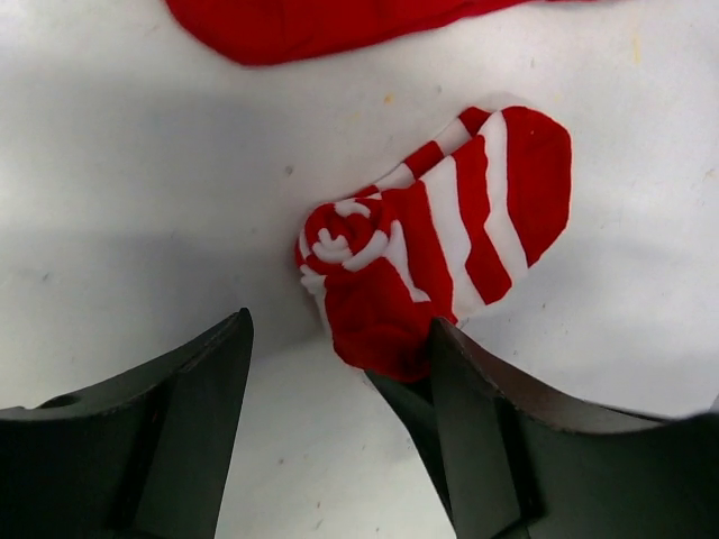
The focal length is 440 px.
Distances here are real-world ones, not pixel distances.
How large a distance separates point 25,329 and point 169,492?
7.3 cm

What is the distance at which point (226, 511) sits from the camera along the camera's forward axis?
7.38 inches

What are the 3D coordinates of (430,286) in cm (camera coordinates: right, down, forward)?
(2.7, 0.5, 16.1)

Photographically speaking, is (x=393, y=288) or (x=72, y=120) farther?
(x=393, y=288)

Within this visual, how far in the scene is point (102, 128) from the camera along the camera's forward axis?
114 mm

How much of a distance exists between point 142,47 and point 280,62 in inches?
1.42

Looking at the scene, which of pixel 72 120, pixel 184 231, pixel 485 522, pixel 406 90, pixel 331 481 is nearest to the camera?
pixel 485 522

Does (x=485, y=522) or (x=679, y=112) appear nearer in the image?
(x=485, y=522)

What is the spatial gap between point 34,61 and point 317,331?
0.392 feet

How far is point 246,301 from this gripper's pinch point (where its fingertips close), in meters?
0.03

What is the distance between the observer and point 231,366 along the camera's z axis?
12.5 centimetres

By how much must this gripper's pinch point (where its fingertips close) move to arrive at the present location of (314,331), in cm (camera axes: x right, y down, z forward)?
(-1.1, 0.6, 2.5)

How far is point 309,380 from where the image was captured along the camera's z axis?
0.18m

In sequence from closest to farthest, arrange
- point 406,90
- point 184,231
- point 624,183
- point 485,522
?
point 485,522 < point 184,231 < point 406,90 < point 624,183

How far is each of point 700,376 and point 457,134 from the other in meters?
0.46

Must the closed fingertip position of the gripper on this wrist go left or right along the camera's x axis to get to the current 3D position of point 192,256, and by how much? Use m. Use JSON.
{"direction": "left", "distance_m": 0.046}

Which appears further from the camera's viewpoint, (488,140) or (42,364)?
(488,140)

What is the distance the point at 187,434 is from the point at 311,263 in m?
0.07

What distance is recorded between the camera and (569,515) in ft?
0.19

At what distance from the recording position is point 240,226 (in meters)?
0.14

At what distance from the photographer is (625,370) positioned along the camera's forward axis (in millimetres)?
348

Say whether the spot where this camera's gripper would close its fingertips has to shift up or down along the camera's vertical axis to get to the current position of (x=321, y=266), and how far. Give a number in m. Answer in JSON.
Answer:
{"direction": "up", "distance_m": 0.020}

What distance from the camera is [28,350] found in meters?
0.12

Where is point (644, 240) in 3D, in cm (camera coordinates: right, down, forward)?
(18.6, -2.1, 28.3)

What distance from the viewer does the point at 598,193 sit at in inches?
9.35

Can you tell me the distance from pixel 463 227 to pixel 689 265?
271 millimetres

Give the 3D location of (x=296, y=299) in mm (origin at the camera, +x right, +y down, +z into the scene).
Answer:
(-23, 10, 164)
